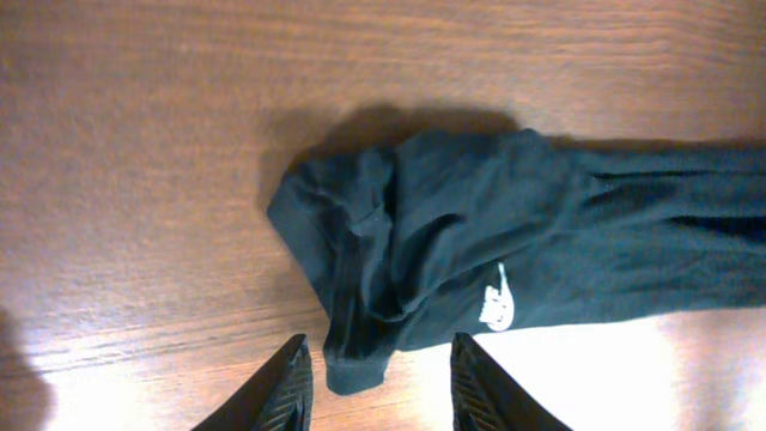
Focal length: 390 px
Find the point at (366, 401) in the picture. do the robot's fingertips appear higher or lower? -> Higher
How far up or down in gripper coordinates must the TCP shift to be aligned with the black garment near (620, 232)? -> Down: 55 mm
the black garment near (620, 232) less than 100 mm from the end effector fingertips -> No
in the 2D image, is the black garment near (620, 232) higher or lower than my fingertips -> Higher
